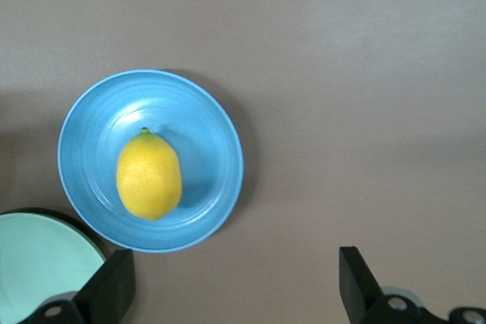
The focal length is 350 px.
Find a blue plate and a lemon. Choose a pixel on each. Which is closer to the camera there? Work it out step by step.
Blue plate: at (159, 101), depth ≈ 36.3 cm
Lemon: at (148, 182), depth ≈ 32.3 cm
Compare the depths: 32.3 < 36.3
Answer: lemon
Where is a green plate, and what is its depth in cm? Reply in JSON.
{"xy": [31, 258], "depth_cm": 40.0}
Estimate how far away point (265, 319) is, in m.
0.41
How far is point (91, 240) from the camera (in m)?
0.40
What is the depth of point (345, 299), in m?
0.14
